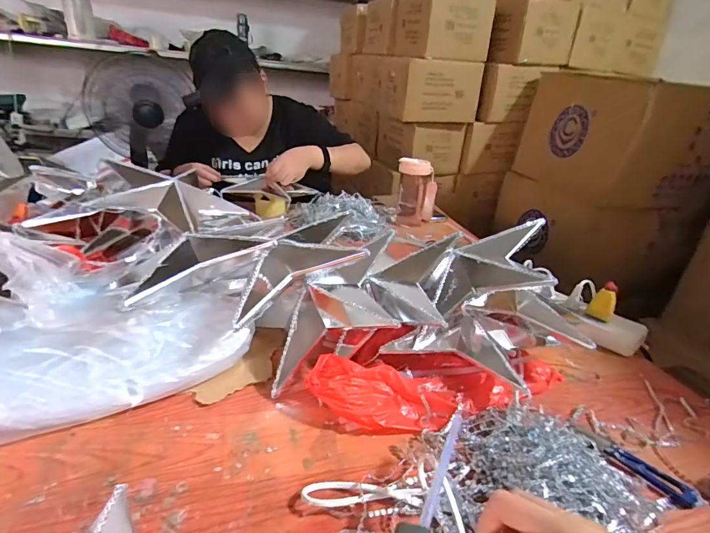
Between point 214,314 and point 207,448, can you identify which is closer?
point 207,448

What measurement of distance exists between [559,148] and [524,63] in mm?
465

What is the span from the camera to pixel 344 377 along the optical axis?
46.4cm

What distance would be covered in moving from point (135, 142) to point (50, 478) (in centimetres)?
182.0

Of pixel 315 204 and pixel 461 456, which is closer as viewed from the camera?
pixel 461 456

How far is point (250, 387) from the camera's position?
49.2 cm

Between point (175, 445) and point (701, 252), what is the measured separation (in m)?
2.614

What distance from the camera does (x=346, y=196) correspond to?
1.137 meters

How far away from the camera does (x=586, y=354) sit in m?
0.622

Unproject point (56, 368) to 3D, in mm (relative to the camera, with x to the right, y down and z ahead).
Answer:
(-299, 103, 412)

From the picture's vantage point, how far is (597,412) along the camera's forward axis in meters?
0.506

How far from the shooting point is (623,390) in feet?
1.800

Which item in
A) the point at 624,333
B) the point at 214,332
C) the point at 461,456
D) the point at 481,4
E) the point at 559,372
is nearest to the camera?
the point at 461,456

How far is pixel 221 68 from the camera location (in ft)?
3.797

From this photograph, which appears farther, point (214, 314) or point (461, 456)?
point (214, 314)

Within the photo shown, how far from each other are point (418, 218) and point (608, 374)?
750mm

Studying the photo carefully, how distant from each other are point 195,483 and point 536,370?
0.439 metres

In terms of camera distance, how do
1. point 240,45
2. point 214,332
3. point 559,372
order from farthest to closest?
point 240,45
point 559,372
point 214,332

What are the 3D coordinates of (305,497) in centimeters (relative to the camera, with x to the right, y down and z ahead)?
(-4.2, 19.9, 35.3)

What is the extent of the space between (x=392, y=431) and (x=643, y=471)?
257 millimetres

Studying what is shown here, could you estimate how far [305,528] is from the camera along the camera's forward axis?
1.114 feet

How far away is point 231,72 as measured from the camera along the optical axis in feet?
3.860

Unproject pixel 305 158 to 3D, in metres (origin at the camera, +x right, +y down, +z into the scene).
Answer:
(-0.141, -0.309, 1.182)
